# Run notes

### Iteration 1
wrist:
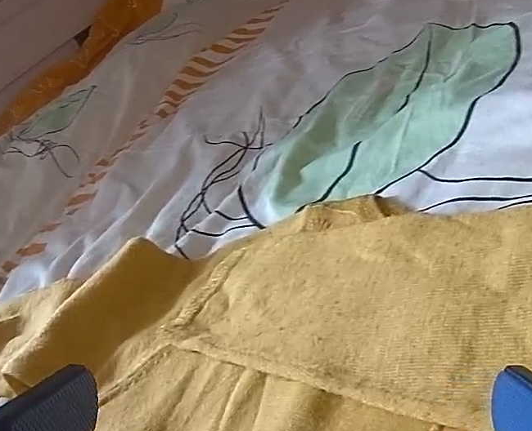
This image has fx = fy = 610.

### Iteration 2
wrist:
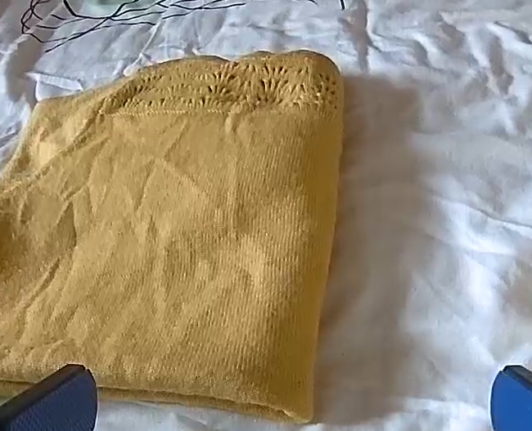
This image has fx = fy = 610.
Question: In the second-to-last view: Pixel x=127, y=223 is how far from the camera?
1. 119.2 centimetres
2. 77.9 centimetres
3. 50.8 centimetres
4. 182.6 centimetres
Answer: 3

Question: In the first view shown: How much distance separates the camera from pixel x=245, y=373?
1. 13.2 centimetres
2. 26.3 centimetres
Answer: 2

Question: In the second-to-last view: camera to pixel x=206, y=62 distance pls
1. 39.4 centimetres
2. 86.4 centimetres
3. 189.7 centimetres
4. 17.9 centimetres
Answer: 2

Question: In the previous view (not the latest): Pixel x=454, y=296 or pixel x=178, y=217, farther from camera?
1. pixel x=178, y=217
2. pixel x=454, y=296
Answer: 1

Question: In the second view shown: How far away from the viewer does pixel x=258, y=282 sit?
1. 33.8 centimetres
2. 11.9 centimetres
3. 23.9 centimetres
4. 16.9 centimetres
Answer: 3

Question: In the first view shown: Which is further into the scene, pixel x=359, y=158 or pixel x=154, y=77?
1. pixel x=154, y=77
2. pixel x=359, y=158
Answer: 1

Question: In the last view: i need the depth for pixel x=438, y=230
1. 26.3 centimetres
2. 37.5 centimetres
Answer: 1

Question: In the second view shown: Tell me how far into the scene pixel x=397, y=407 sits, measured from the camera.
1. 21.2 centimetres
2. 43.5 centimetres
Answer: 1

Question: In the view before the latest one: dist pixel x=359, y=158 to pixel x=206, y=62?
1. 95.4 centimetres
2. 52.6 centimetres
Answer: 2

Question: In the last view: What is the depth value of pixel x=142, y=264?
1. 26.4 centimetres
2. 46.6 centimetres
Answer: 1

